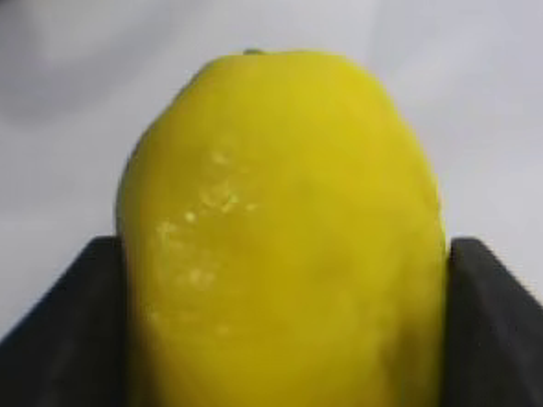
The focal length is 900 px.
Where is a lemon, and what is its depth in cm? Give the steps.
Location: (280, 227)
Endpoints: (131, 324), (442, 307)
Span in pixels = √((442 - 131)² + (324 - 307)²) = 311 px
Actual span ≈ 3.7 cm
Depth = focal length · actual span / span in pixels = 900 · 3.7 / 311 = 10.7 cm
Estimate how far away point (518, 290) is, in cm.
10.1
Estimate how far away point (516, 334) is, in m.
0.091
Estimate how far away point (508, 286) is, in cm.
10.2
